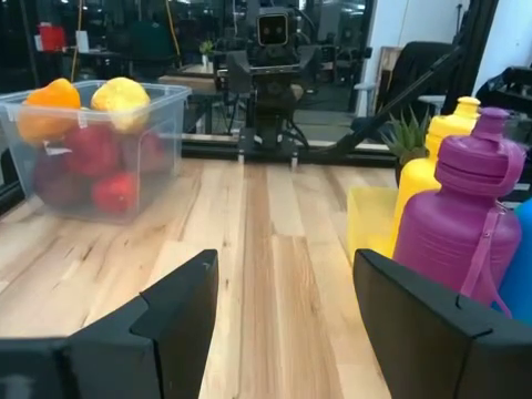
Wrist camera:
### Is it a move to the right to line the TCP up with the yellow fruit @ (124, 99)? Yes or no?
No

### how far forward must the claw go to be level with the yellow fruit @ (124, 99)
0.339 m

